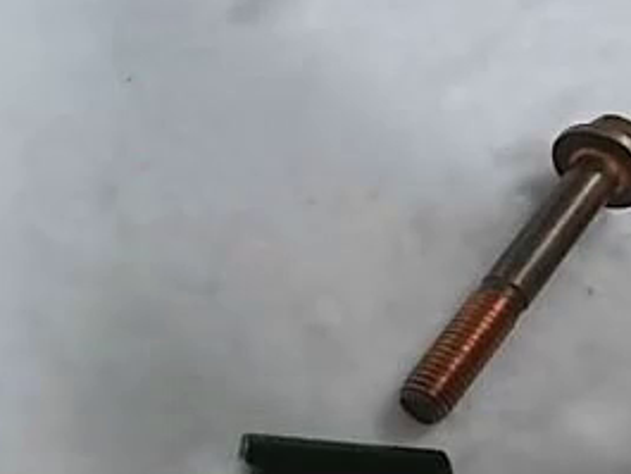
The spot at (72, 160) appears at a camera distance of 213mm.
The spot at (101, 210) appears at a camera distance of 208mm.
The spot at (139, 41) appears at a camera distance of 233mm.
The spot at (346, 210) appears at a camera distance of 215mm.
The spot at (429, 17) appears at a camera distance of 247mm.
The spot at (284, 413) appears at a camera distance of 189mm.
